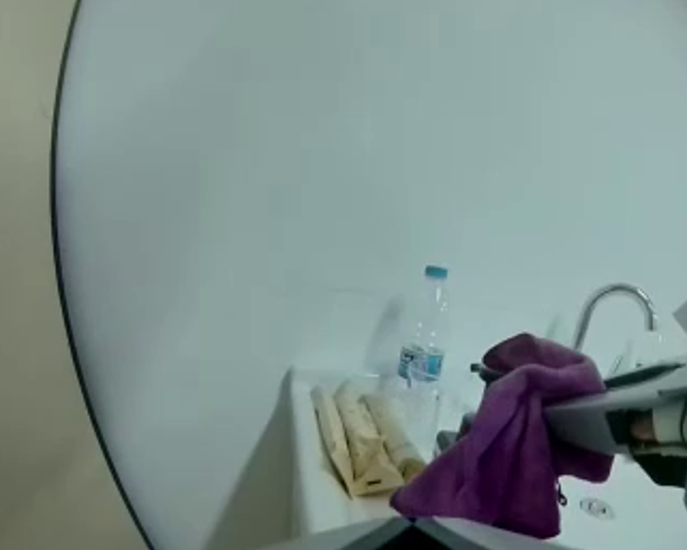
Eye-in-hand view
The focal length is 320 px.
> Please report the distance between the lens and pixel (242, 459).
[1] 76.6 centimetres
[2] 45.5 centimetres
2
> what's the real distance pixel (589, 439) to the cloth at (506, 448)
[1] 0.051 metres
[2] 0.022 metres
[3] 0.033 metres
1
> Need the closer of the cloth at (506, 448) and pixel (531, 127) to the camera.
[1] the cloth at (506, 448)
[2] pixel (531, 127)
1
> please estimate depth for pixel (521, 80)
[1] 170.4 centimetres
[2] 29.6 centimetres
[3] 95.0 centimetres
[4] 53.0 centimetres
4
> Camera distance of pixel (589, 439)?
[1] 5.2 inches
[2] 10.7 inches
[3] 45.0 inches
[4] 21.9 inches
1
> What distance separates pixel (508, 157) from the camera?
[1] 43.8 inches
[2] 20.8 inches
2
